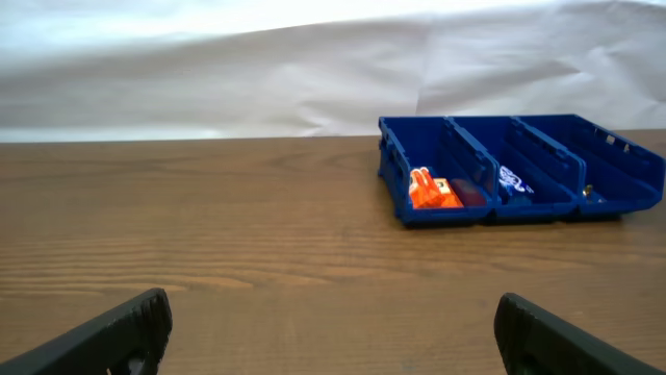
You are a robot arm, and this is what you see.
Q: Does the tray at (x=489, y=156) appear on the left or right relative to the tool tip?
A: Right
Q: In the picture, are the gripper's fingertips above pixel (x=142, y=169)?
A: No
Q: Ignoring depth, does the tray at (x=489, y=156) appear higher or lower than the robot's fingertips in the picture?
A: Higher
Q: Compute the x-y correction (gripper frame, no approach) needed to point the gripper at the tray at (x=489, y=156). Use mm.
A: 160 mm to the right, 58 mm down
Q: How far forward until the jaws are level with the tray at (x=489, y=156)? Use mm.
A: ~282 mm
